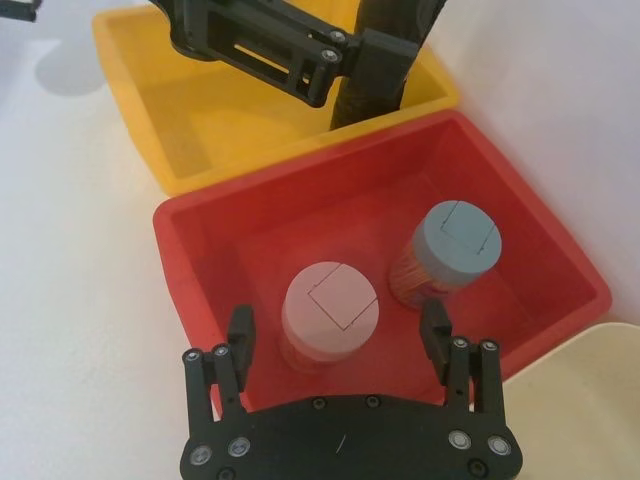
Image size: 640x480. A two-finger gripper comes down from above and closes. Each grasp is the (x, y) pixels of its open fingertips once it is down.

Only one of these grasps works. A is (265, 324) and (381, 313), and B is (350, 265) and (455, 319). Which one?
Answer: A

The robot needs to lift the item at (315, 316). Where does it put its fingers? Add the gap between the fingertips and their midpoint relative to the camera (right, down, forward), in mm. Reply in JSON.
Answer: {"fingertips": [[271, 291], [378, 349]], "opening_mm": 71, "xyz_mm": [1, 47, 229]}

